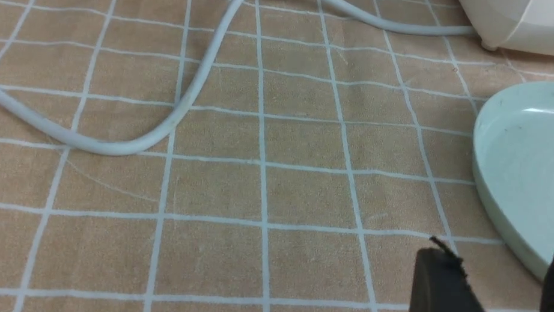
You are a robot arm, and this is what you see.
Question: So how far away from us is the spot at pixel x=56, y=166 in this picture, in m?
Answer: 0.252 metres

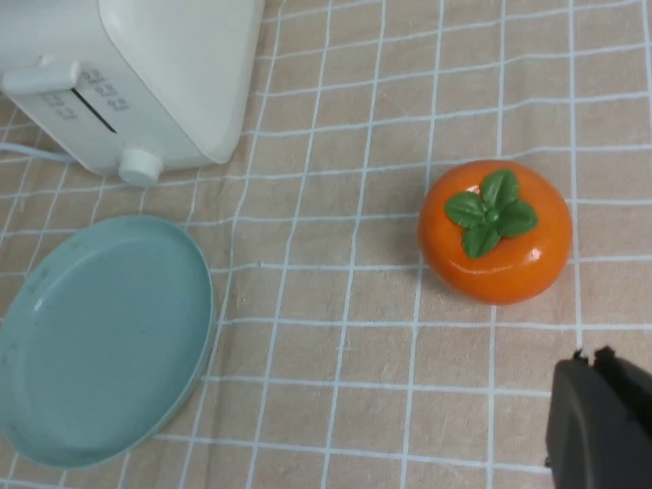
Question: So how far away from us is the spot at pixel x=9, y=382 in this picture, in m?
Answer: 0.474 metres

